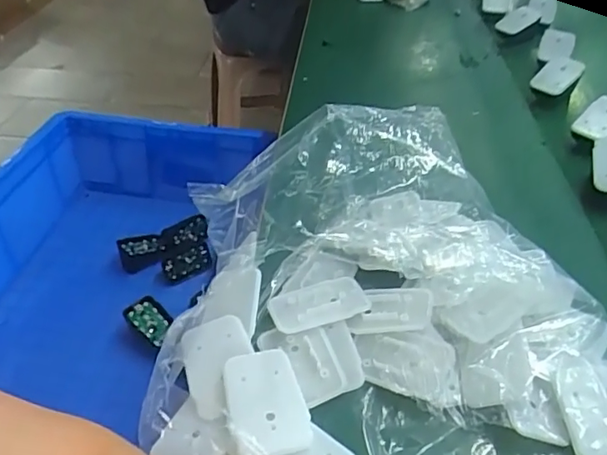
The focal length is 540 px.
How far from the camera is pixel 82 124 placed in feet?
2.645

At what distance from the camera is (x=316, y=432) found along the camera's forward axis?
317 millimetres

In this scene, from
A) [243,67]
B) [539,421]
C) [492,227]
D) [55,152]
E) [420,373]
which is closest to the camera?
[539,421]

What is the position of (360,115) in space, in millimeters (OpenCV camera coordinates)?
(47, -92, 444)

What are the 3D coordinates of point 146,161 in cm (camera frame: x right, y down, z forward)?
(-23.9, -10.1, 84.3)

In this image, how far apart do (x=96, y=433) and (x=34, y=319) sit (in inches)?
18.56

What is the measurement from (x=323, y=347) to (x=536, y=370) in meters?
0.134

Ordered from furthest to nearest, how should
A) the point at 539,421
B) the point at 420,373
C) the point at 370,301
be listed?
the point at 370,301 → the point at 420,373 → the point at 539,421

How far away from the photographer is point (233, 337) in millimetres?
358

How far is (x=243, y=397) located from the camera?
32.5 cm

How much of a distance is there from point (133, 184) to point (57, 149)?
0.126 metres

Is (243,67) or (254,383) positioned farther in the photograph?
(243,67)

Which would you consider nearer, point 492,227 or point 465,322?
point 465,322

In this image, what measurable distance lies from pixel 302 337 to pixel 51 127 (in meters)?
0.584

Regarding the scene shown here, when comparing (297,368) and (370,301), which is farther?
(370,301)

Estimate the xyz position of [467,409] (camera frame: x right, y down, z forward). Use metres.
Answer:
(0.097, 0.108, 0.318)

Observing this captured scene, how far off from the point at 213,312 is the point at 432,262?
0.160 m

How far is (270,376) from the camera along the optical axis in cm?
33.5

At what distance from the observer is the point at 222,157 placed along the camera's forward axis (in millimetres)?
820

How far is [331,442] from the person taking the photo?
31.4 cm

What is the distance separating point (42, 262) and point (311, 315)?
0.490 meters

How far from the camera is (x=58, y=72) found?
1.858 meters

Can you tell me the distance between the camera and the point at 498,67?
0.691 metres
